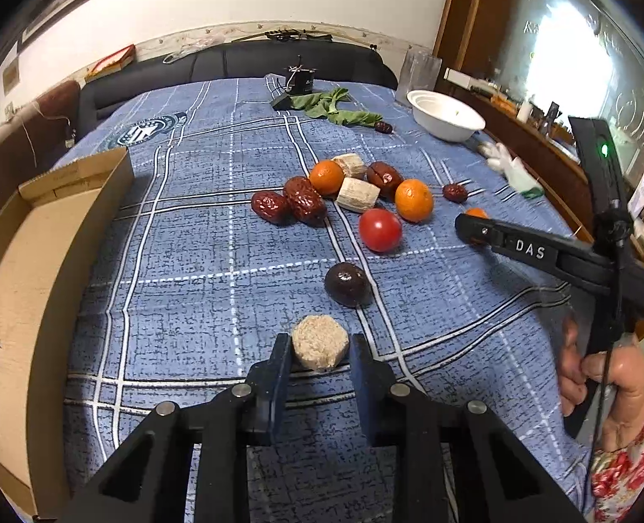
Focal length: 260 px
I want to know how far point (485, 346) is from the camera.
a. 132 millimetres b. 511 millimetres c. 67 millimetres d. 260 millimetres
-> a.
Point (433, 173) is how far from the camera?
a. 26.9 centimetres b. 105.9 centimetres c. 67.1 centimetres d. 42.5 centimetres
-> a.
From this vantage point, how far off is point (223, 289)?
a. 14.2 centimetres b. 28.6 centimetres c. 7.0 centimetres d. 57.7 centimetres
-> a.
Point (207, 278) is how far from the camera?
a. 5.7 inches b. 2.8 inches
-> a.
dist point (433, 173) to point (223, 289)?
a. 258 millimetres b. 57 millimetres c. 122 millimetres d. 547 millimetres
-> a.
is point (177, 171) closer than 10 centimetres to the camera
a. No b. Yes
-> a.
